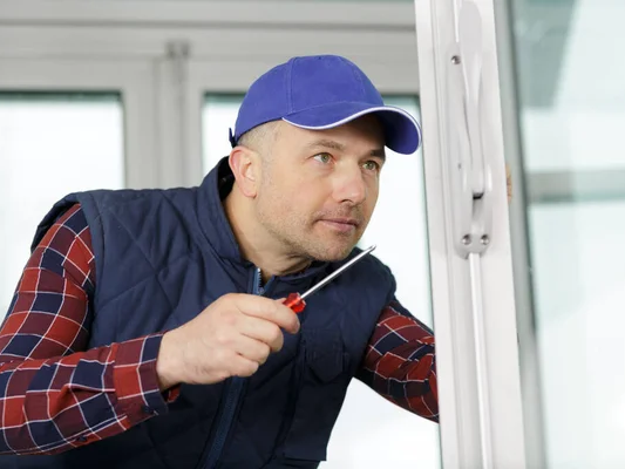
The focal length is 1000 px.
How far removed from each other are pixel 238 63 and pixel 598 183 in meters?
1.98

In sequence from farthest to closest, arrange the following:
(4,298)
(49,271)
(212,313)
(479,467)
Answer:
1. (4,298)
2. (49,271)
3. (212,313)
4. (479,467)

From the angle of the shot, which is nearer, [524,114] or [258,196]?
[524,114]

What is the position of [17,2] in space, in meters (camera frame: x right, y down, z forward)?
(-0.82, -0.64, 2.77)

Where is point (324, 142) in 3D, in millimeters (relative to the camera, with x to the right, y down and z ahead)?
(17, -134, 1453)

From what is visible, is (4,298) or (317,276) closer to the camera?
(317,276)

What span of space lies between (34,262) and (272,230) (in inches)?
14.1

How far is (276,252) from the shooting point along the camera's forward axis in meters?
1.60

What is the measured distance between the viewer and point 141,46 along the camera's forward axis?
2.81 m

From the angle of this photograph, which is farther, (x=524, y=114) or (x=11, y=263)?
(x=11, y=263)

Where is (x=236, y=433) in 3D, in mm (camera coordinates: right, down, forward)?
(-120, 312, 1572)

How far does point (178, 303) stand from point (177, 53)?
142cm

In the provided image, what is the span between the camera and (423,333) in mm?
1696

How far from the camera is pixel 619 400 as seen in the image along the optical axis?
0.93m

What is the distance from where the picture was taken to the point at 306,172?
147 cm

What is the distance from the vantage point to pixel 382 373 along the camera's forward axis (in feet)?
5.57

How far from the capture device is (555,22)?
102cm

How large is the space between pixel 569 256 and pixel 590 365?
4.2 inches

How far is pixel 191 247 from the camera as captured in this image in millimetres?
1591

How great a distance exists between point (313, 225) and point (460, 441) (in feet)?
1.87

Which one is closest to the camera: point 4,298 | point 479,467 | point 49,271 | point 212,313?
point 479,467

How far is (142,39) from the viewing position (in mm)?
2816

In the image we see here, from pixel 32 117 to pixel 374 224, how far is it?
100cm
